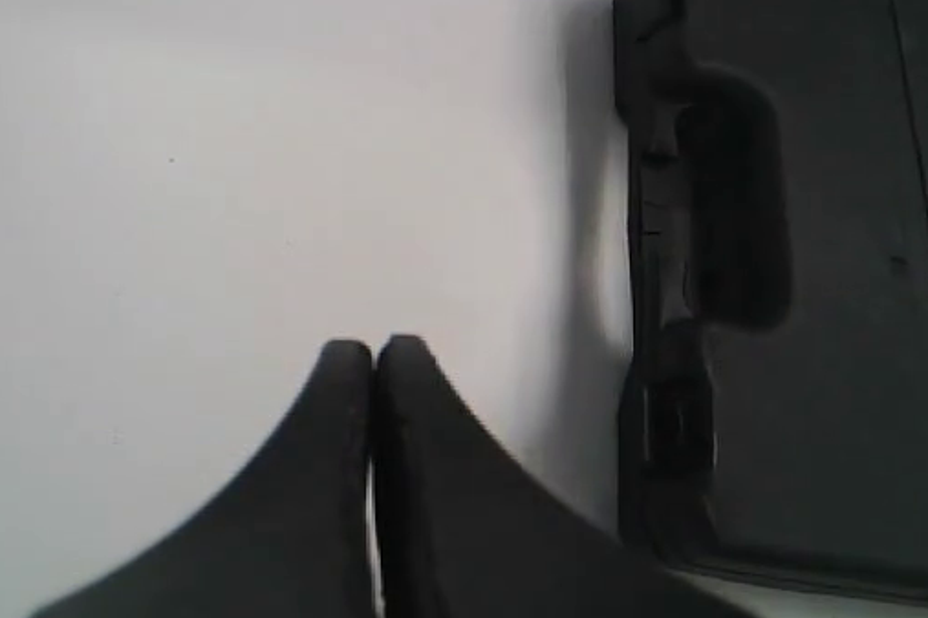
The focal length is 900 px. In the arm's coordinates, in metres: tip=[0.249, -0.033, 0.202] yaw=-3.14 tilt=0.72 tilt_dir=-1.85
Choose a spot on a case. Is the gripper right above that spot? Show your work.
Case: at (809, 278)
Spot straight below the gripper: (222, 479)
Offset right in the image ≈ 0.214 m
Offset up in the image ≈ 0.076 m
Image right, in the arm's axes = (cos(yaw), sin(yaw)) = (cos(-3.14), sin(-3.14)) = (-1.000, -0.002)
Image up, in the arm's axes = (-sin(yaw), cos(yaw)) = (0.002, -1.000)
Move = offset right · image right + offset up · image up = 0.214 · (-1.000, -0.002) + 0.076 · (0.002, -1.000) = (-0.214, -0.076) m
Target = tip + move = (0.249, -0.033) + (-0.214, -0.076) = (0.035, -0.109) m
Length of the move = √((-0.214)² + (-0.076)²) = 0.227 m
Lined up (within 0.02 m)? 0.227 ≥ 0.02, so no
